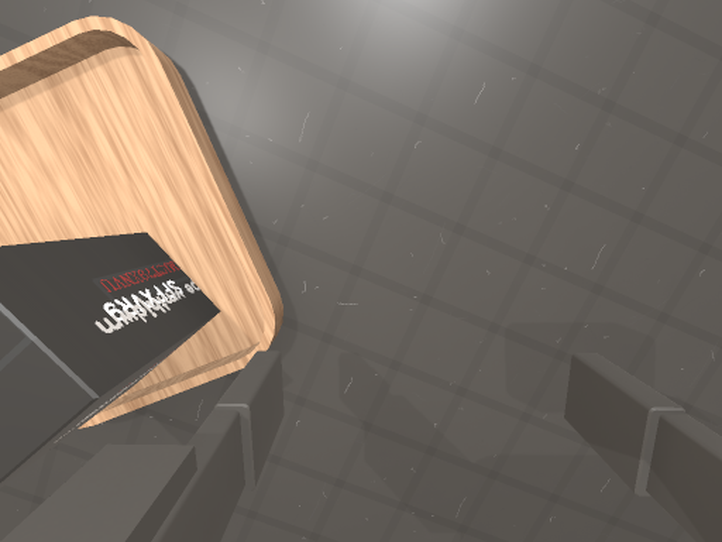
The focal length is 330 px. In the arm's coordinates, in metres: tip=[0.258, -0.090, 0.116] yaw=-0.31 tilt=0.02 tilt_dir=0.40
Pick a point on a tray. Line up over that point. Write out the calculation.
Tray: pixel (131, 177)
Going straight down, the gripper lands at: (403, 329)
Offset right in the picture ≈ -0.133 m
Offset up in the picture ≈ 0.078 m
Picture right, in the arm's axes = (cos(yaw), sin(yaw)) = (cos(-0.31), sin(-0.31)) = (0.952, -0.305)
Picture up, in the arm's axes = (-sin(yaw), cos(yaw)) = (0.305, 0.952)
Move = offset right × picture right + offset up × picture up = -0.133 × (0.952, -0.305) + 0.078 × (0.305, 0.952) = (-0.103, 0.115) m
New position = tip + move = (0.258, -0.090) + (-0.103, 0.115) = (0.155, 0.025) m
Length of the move = √((-0.103)² + 0.115²) = 0.154 m
Lined up to begin with (within 0.02 m)? 0.154 ≥ 0.02, so no
